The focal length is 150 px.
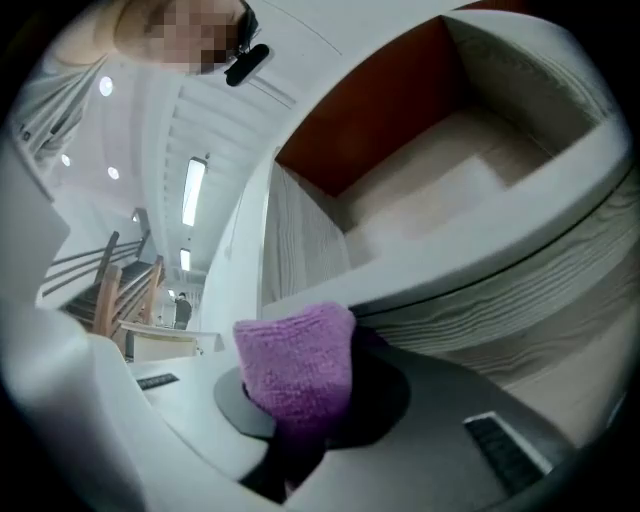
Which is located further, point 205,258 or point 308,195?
point 205,258

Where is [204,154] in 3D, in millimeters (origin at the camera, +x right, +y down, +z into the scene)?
(-1373, -1180, 1319)

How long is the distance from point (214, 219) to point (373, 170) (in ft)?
9.46

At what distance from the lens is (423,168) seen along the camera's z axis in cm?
16.0

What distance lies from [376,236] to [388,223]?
22 millimetres

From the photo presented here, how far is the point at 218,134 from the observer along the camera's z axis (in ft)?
3.89

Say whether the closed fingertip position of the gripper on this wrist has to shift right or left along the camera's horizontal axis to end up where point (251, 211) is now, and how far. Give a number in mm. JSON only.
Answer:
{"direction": "left", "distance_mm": 422}

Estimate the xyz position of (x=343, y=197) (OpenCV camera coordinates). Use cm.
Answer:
(3.7, -9.4, 23.7)

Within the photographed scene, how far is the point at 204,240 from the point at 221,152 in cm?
205.9

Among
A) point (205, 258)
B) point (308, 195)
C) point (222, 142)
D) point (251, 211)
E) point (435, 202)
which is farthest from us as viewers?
point (205, 258)

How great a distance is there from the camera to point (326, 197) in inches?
9.39

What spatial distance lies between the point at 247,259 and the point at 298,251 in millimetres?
620

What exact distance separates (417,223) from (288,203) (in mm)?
160

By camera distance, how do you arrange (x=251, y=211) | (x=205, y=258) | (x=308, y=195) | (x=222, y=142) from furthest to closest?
(x=205, y=258) > (x=222, y=142) > (x=251, y=211) > (x=308, y=195)

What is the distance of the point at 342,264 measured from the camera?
185mm

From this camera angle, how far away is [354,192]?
22.1 cm

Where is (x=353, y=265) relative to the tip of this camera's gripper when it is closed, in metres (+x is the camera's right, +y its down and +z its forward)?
(0.049, -0.039, 0.085)

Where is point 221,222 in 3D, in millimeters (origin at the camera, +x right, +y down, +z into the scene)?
(-1778, -572, 2384)

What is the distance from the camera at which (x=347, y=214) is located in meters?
0.22

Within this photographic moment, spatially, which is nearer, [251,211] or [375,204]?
[375,204]

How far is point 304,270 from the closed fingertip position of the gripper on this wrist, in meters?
0.07

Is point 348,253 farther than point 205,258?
No

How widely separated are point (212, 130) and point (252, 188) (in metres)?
1.03

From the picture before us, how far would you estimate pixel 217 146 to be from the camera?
4.249 ft

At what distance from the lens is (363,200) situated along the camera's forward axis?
8.16 inches

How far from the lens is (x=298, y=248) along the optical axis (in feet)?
0.56
